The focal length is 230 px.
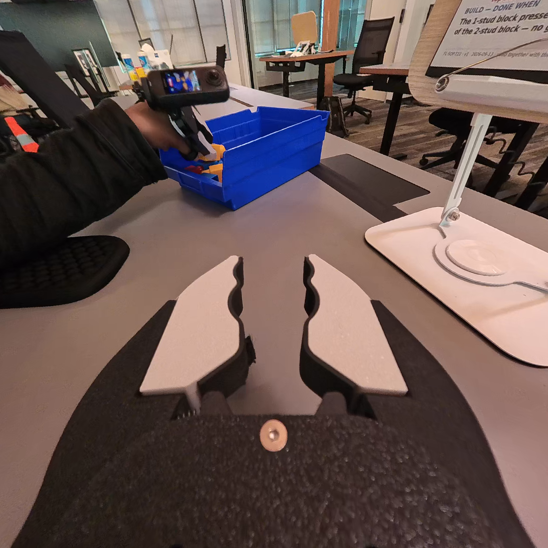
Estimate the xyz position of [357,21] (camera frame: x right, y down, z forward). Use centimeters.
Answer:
(162.2, -494.7, 453.4)

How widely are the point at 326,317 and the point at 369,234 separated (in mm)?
279

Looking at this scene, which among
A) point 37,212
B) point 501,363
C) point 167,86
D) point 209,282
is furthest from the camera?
point 167,86

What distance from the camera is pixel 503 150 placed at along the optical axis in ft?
7.681

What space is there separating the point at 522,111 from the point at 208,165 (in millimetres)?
474

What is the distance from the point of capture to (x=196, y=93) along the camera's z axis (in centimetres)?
33.6

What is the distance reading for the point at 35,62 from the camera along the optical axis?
0.846 metres

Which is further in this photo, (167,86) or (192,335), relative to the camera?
(167,86)

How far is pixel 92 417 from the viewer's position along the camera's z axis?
5.6cm

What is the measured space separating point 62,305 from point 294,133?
44.1cm

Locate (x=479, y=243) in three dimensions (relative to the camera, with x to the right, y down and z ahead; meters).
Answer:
(0.254, -0.038, 0.287)

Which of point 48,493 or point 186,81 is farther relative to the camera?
point 186,81

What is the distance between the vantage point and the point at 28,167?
295mm

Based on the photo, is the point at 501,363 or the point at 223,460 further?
the point at 501,363

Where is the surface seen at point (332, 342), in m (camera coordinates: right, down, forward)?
(0.019, 0.022, 0.075)

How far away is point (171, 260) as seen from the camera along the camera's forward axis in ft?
1.073

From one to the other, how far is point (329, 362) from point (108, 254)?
357 mm

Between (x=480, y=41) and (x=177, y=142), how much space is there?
0.392 meters

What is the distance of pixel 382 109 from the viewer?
4.022 meters

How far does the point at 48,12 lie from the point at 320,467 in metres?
6.643

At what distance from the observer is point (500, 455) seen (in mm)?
154

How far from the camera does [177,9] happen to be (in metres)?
4.896

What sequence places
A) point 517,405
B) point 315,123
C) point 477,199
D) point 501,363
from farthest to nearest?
point 315,123 → point 477,199 → point 501,363 → point 517,405
